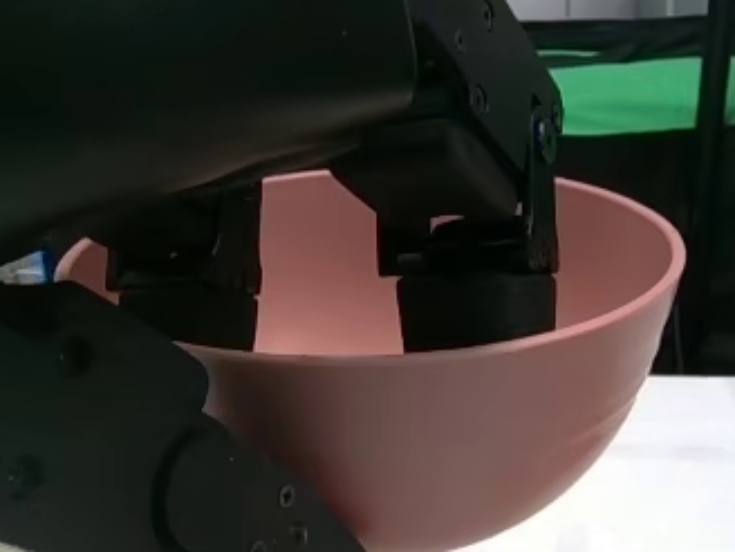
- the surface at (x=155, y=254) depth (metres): 0.152
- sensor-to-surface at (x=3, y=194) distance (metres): 0.066
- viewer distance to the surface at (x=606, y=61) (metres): 1.021
